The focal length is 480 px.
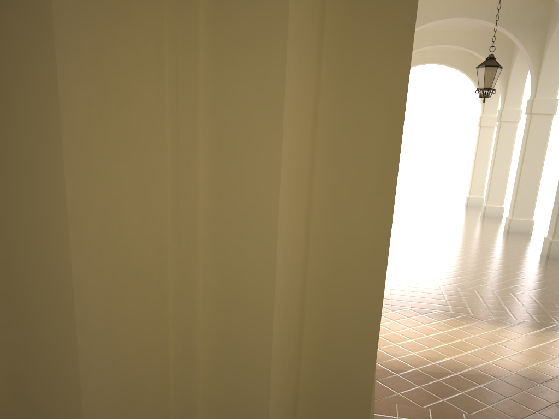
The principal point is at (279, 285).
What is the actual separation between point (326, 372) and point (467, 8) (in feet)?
48.5

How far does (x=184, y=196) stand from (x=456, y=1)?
15.6 meters

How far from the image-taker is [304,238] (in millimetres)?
2529

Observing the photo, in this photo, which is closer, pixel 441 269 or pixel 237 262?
pixel 237 262

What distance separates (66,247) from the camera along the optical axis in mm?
1116

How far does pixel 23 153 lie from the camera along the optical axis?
1073 millimetres

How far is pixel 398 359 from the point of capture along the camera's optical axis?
17.9ft

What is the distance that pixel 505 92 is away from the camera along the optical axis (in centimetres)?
1758

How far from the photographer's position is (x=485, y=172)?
71.9ft

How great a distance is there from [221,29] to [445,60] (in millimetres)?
22707

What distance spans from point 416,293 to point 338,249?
18.7 ft

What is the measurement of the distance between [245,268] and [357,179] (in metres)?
1.10

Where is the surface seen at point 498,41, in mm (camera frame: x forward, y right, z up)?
(17205, 7868, 8786)

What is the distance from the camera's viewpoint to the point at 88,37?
1099 millimetres

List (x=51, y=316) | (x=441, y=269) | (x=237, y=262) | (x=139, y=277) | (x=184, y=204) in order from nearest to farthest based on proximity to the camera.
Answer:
(x=51, y=316) → (x=139, y=277) → (x=184, y=204) → (x=237, y=262) → (x=441, y=269)

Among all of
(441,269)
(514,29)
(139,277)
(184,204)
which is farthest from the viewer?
(514,29)

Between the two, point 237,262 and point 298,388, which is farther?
point 298,388

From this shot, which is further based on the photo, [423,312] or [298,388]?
[423,312]

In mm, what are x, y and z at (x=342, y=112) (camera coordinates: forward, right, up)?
(2565, 338, 932)

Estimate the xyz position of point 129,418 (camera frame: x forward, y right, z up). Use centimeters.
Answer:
(150, -47, -42)

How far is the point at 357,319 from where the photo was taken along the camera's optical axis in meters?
2.86

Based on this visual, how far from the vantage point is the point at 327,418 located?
308 centimetres

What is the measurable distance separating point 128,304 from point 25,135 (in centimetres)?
54
